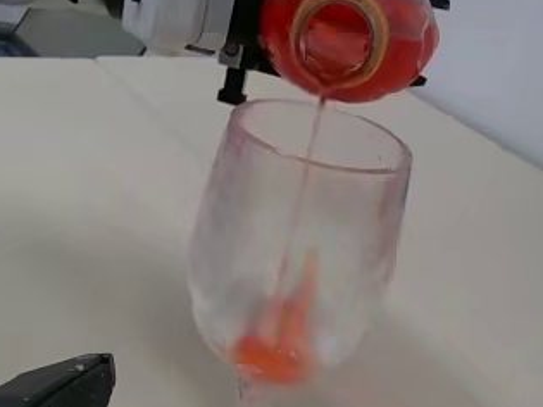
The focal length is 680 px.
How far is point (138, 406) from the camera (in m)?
0.35
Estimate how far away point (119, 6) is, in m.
0.28
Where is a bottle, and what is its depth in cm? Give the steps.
Location: (347, 23)
Opposite edges: (261, 29), (436, 29)
Size in pixels = 436 - 261 = 175 px
Real size ~ 6.6 cm
Depth = focal length * real size / size in pixels = 680 * 6.6 / 175 = 25.6 cm
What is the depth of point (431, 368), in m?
0.42
